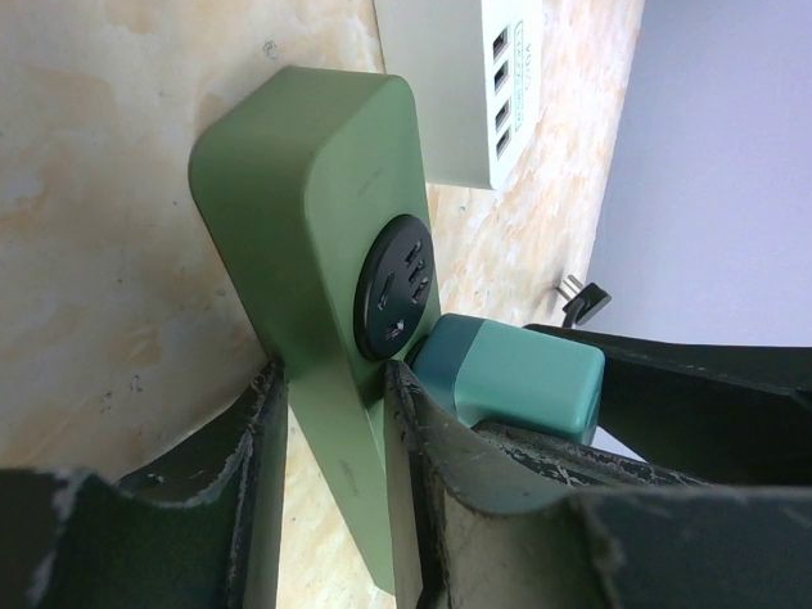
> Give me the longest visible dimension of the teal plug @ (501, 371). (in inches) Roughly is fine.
2
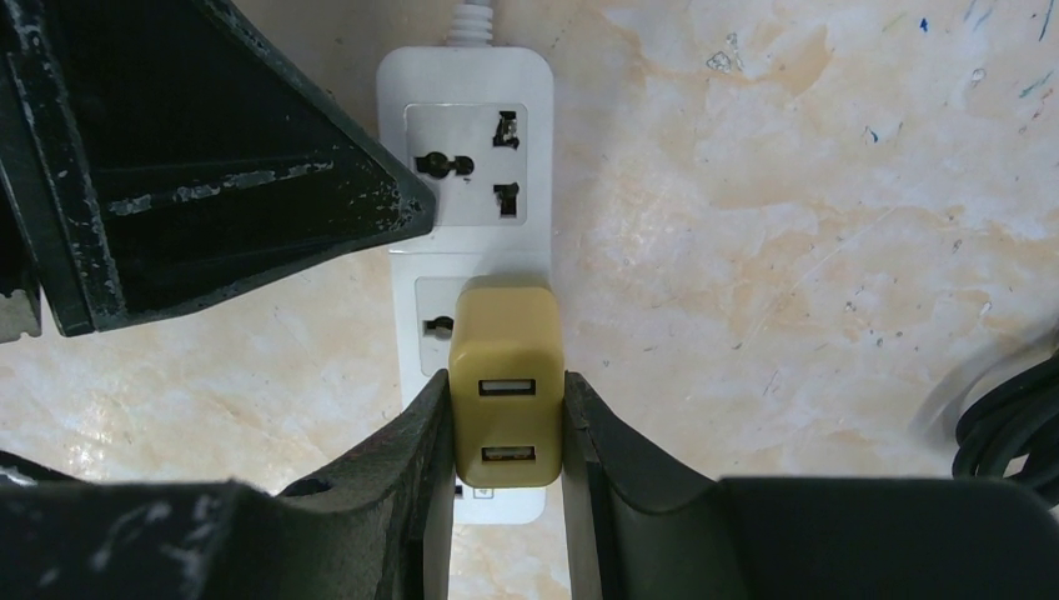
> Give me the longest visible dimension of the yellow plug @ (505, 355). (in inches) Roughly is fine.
2
